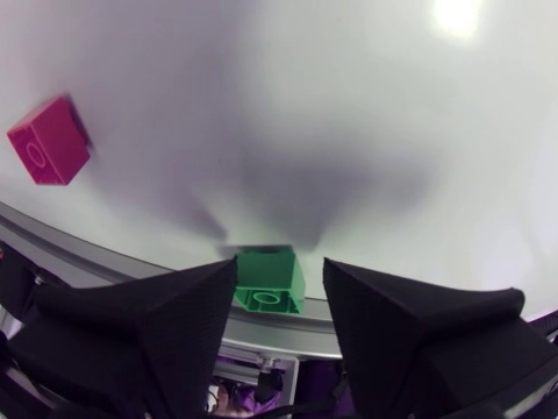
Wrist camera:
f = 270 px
the depth at the green brick at <266, 284>?
Answer:
130 millimeters.
the depth at the spot at <458, 80>?
Answer:
57 millimeters.
the depth at the spot at <351, 75>?
Answer:
64 millimeters.
the depth at the spot at <142, 118>?
Answer:
83 millimeters.
the depth at the spot at <73, 71>?
Answer:
68 millimeters.
the depth at the spot at <367, 148>?
Answer:
80 millimeters.
Quick one: depth of the spot at <327, 395>?
Answer:
139 millimeters.
Roughly how far is the spot at <73, 71> from the green brick at <266, 284> in the actual scene?
Answer:
131 millimeters.
